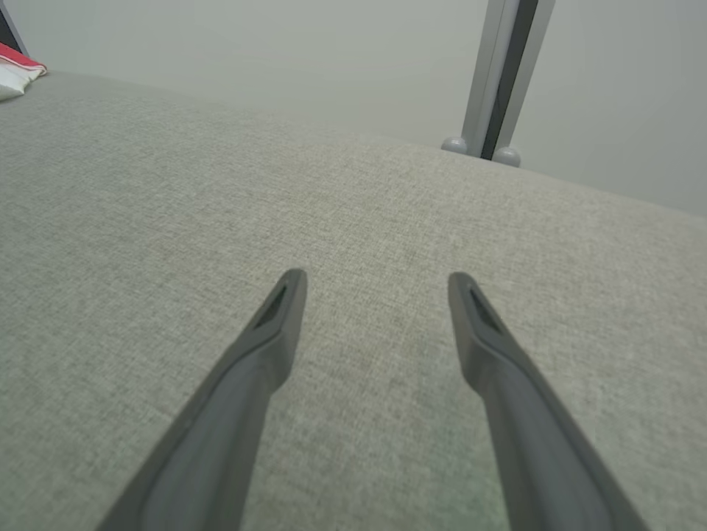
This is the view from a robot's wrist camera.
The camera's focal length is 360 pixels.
From the camera's viewpoint, is the spot at (135, 172) closer in than the upright post located at (501, 73)? Return a boolean.
true
If I'm looking through this camera, how far away is the spot at (360, 142)? Use a full sentence.
The spot at (360, 142) has a depth from the camera of 253 mm.
Give me the depth of the spot at (494, 125). Use a full sentence.
The z-distance from the camera to the spot at (494, 125) is 500 mm.
If you measured from the camera, would the spot at (2, 502) or the spot at (283, 258) be closer? Use a full sentence.
Of the spot at (283, 258) and the spot at (2, 502), the one nearer the lens is the spot at (2, 502).
What's the depth of the spot at (504, 195) in this frame? Use a full sentence.
The camera is separated from the spot at (504, 195) by 207 mm.
How far is the spot at (549, 268) from where the picture was taken? Use a full sentence.
The depth at the spot at (549, 268) is 154 mm.
